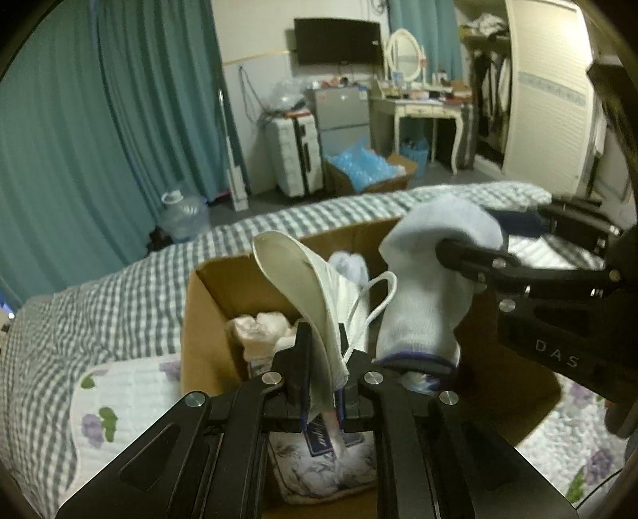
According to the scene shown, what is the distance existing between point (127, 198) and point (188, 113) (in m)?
0.785

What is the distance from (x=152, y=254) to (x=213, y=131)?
1.701 m

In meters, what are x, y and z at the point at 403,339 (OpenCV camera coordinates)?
(0.046, 0.038, 0.121)

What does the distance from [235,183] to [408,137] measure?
1585 mm

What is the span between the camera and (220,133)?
1625 mm

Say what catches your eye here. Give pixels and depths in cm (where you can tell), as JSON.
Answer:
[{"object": "bed", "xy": [100, 304]}, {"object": "TV", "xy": [339, 42]}, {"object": "white suitcase", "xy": [295, 156], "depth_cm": 151.9}, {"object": "floral quilted pillow", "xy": [120, 403]}, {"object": "white face mask", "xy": [307, 288], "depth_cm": 9.6}, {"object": "open cardboard box", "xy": [223, 280], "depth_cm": 17.9}]

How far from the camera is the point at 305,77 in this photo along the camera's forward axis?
1474mm

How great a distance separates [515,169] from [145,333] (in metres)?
2.639

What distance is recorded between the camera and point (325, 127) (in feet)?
4.800

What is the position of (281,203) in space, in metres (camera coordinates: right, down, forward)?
(-0.268, -0.492, 1.821)

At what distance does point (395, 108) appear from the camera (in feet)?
4.775

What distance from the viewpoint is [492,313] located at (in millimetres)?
153

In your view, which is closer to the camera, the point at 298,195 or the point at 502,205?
the point at 502,205

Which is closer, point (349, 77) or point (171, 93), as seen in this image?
point (171, 93)

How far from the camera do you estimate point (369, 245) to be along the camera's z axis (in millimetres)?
202

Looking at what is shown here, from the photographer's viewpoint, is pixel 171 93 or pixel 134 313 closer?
pixel 134 313

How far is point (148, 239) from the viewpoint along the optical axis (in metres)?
1.573

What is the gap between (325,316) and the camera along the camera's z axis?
90 millimetres
